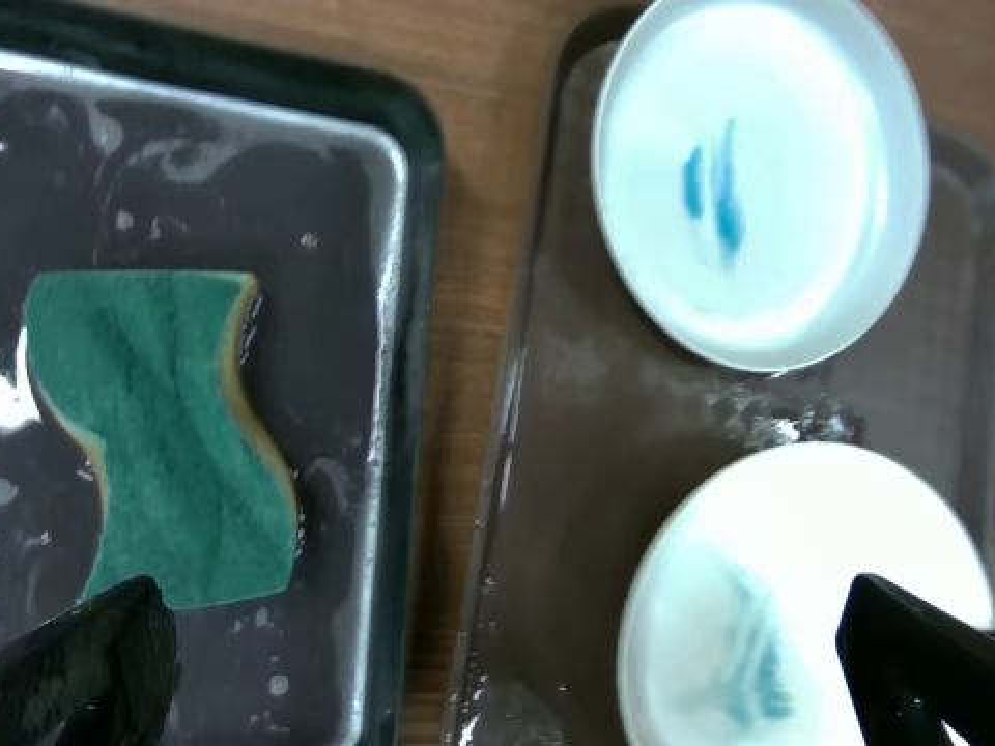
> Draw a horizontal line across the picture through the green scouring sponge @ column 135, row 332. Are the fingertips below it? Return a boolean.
True.
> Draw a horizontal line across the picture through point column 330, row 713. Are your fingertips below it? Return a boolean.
False.
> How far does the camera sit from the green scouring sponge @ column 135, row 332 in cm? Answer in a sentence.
In camera coordinates, the green scouring sponge @ column 135, row 332 has a depth of 22.5 cm.
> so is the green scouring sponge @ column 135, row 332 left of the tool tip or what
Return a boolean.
True
